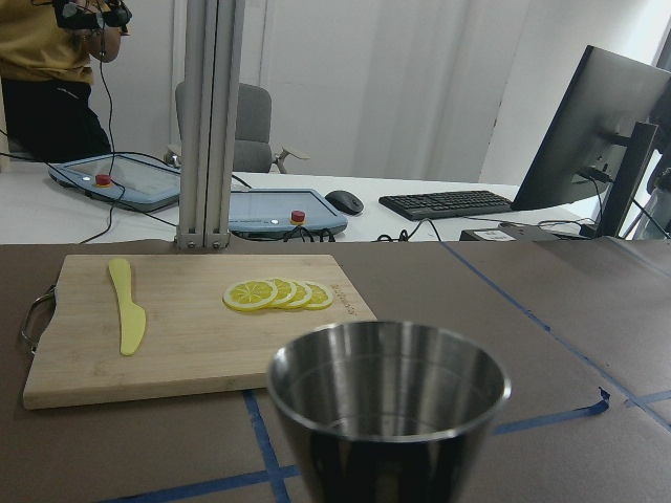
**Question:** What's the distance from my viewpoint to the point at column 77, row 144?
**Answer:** 1.361 m.

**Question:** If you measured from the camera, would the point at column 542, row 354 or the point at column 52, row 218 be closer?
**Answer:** The point at column 542, row 354.

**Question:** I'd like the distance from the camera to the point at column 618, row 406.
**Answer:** 0.500 m.

